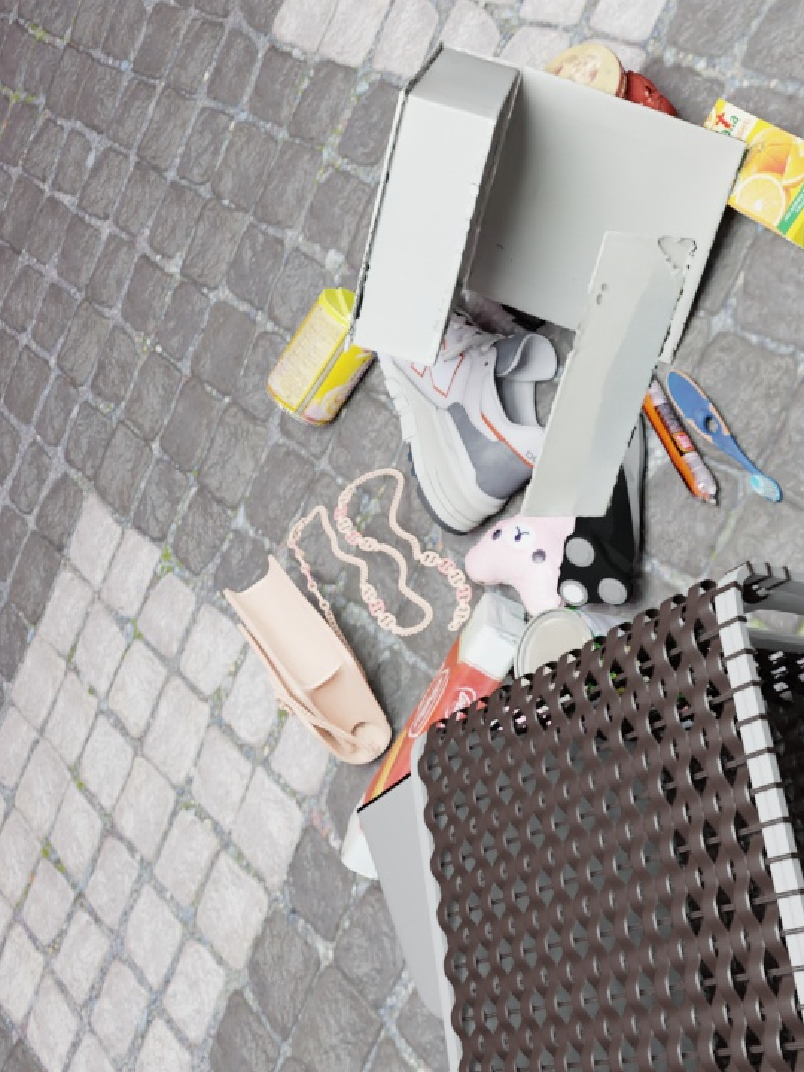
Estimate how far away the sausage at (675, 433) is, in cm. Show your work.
Opposite edges: (648, 387), (716, 505)
True span parallel to the image plane ≈ 9.5 cm
Apparent span = √((716 − 648)² + (505 − 387)²) = 136 px
Focal length ≈ 1370 px
Distance = focal length × true span / apparent span = 1370 × 9.5 / 136 = 95.7 cm
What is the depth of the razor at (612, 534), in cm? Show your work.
Opposite edges: (638, 414), (623, 604)
True span parallel to the image plane ≈ 13.4 cm
Apparent span = √((638 − 623)² + (604 − 414)²) = 191 px
Distance = focal length × true span / apparent span = 1370 × 13.4 / 191 = 96.1 cm
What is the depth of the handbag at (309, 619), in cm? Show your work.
Opposite edges: (437, 550), (282, 707)
True span parallel to the image plane ≈ 17.6 cm
Apparent span = √((437 − 282)² + (707 − 550)²) = 221 px
Distance = focal length × true span / apparent span = 1370 × 17.6 / 221 = 109.1 cm
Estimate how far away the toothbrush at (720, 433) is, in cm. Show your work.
Opposite edges: (668, 372), (771, 502)
True span parallel to the image plane ≈ 11.2 cm
Apparent span = √((771 − 668)² + (502 − 372)²) = 166 px
Distance = focal length × true span / apparent span = 1370 × 11.2 / 166 = 92.4 cm
